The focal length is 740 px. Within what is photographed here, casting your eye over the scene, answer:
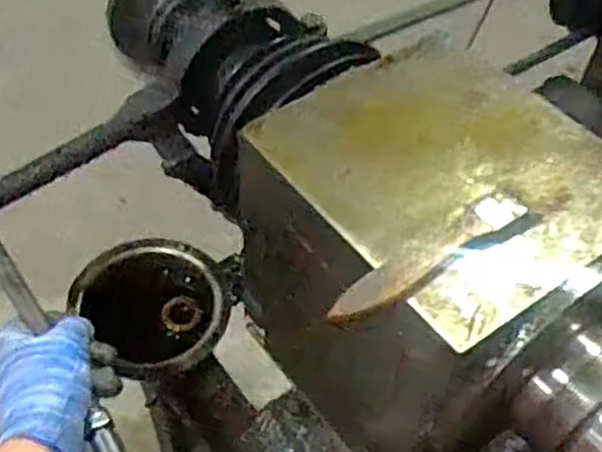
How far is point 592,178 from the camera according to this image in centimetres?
39.0

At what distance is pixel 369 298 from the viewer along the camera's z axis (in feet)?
1.08

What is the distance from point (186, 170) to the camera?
1.778ft

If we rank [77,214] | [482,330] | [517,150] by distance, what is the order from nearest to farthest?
[482,330] → [517,150] → [77,214]

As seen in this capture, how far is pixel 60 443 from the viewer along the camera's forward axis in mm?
430

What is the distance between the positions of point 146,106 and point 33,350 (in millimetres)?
188

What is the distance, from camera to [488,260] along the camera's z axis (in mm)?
350

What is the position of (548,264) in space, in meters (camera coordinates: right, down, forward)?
(0.116, 0.018, 0.355)

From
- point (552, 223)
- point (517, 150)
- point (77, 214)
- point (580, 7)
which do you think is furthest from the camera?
point (77, 214)

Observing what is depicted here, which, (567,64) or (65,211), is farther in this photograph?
(65,211)

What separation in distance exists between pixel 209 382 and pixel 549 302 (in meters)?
0.38

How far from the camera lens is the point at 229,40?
0.54 m

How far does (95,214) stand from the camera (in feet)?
5.95

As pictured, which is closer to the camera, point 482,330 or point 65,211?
point 482,330

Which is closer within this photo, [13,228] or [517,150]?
[517,150]

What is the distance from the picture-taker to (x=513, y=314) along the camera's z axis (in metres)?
0.34

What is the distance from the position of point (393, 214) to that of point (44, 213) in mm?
1432

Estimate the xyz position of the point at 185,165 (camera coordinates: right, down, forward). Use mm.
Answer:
(-84, -44, 537)

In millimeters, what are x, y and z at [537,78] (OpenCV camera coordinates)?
(227, -142, 727)

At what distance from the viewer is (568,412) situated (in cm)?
36.8

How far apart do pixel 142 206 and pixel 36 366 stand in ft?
4.82

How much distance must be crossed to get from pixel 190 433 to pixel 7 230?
106.2cm

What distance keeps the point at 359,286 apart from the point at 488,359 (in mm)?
72
